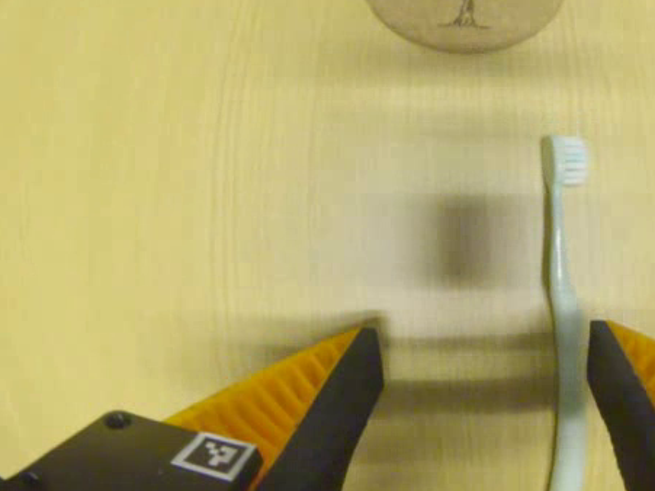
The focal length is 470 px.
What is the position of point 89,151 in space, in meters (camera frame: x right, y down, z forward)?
(-0.116, -0.040, 0.196)

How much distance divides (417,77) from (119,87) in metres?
0.137

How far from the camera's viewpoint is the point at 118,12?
19.4cm

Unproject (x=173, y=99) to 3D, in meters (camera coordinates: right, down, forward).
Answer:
(-0.069, -0.064, 0.184)

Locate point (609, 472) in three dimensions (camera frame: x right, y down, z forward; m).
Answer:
(0.104, 0.120, 0.152)

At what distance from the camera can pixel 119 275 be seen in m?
0.194

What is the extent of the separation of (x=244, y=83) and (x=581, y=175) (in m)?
0.137

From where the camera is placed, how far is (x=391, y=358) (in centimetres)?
16.9

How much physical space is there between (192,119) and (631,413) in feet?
0.615

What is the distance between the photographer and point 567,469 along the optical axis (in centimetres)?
15.0

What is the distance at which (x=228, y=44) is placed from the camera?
0.177 metres

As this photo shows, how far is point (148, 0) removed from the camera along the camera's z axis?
188 millimetres

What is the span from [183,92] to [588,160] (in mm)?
167

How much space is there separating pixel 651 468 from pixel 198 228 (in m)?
0.170

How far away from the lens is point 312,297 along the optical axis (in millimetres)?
174

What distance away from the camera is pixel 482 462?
165 millimetres

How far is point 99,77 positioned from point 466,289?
19.7 centimetres

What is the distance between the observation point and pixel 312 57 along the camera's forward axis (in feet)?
0.553
